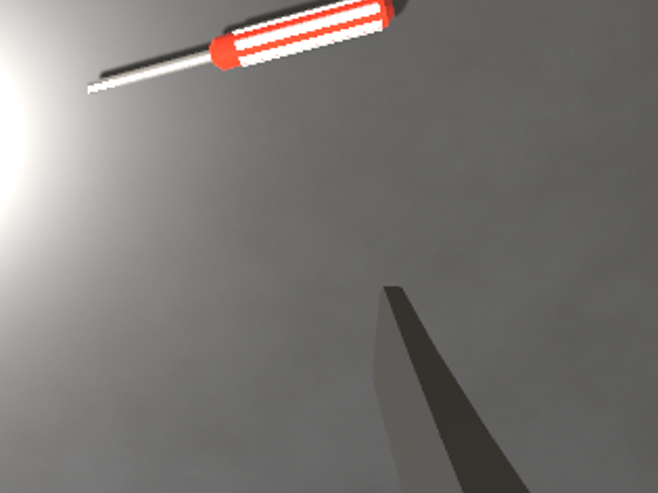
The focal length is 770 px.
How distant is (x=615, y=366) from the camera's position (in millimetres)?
352

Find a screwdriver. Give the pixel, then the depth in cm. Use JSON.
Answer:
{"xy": [274, 38], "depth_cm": 26.3}

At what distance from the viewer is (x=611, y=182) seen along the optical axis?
1.024ft

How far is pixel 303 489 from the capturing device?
0.373m

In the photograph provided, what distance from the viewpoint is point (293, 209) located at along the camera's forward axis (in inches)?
12.10

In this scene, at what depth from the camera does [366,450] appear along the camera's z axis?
0.365 meters

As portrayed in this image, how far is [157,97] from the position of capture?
28.2 cm

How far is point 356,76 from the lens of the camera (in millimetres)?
285
